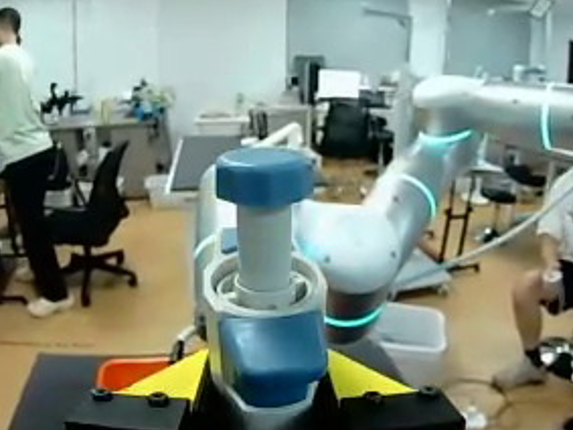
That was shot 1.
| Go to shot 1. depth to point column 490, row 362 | 6.1 ft. |
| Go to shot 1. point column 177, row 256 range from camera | 9.4 ft. |
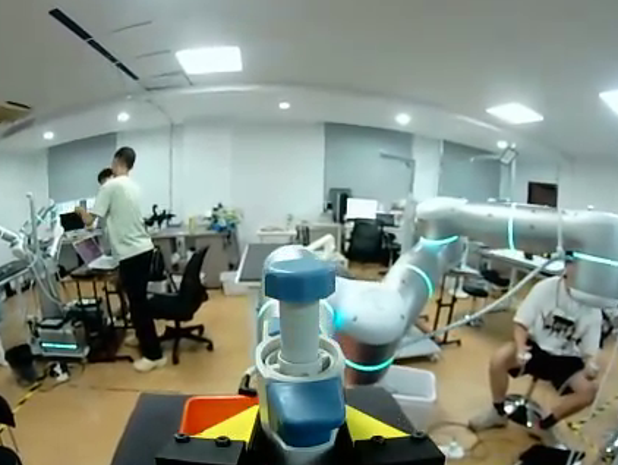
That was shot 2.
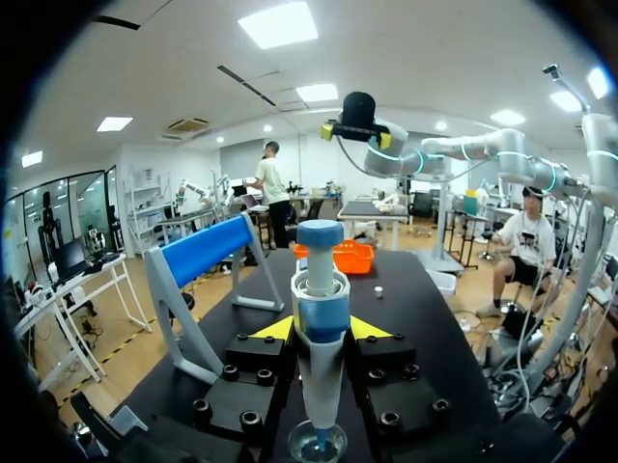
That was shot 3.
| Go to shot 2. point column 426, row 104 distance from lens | 12.7 ft. |
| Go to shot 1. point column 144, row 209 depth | 11.9 ft. |
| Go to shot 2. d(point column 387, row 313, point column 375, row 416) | 1.4 ft. |
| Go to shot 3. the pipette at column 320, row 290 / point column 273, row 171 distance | 8.2 ft. |
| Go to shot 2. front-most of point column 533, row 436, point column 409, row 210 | Point column 533, row 436. |
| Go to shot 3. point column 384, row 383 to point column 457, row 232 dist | 16.5 ft. |
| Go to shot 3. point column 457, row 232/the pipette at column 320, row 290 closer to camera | The pipette at column 320, row 290. |
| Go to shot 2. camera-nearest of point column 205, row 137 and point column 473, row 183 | Point column 205, row 137. |
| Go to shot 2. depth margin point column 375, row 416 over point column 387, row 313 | 0.8 ft. |
